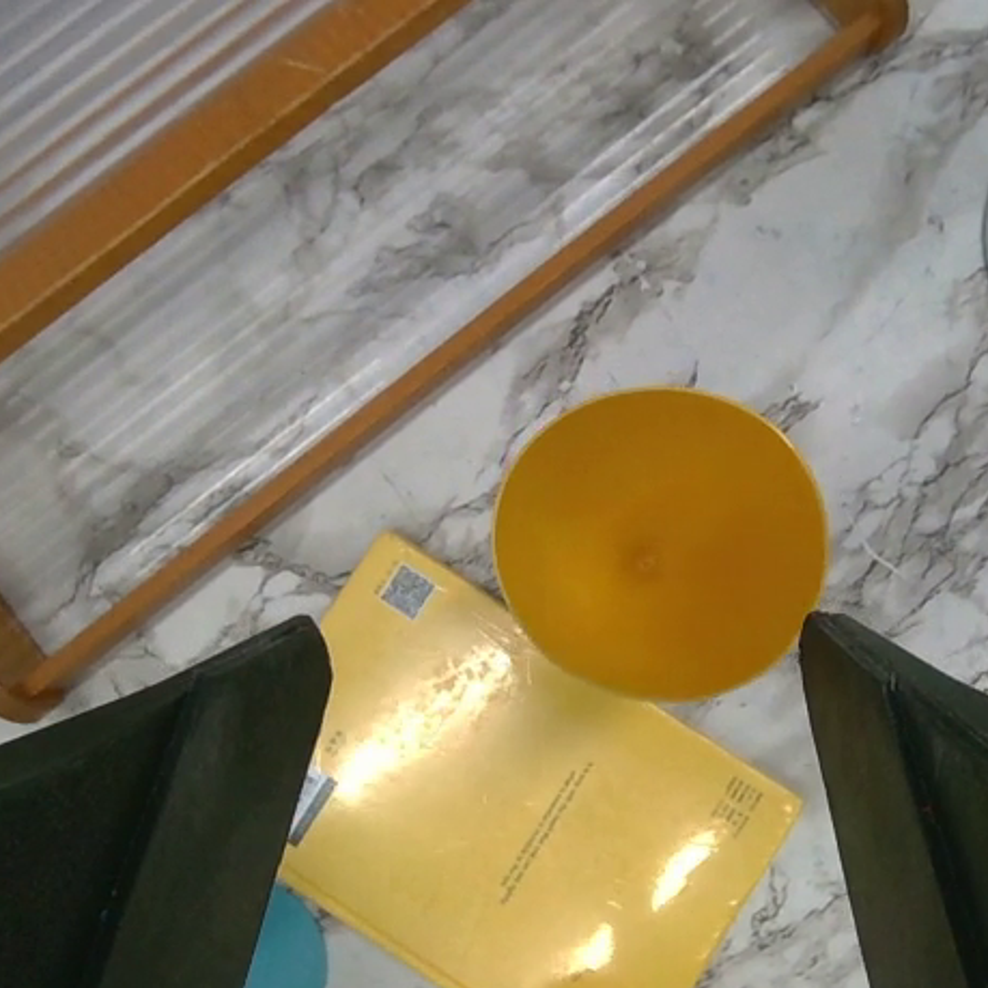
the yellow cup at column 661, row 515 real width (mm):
85
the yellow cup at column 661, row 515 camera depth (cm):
30.0
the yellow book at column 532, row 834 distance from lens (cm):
35.3
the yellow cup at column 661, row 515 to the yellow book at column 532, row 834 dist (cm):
15.1
